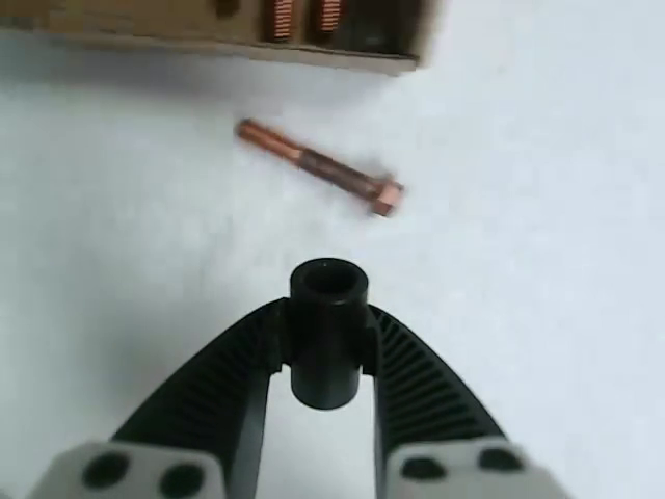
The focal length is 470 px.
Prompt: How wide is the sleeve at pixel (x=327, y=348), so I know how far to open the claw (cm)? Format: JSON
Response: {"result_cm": 2.3}

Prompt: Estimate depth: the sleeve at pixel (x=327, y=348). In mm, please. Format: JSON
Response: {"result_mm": 122}

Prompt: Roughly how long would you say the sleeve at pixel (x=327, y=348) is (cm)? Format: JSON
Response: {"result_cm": 4.3}

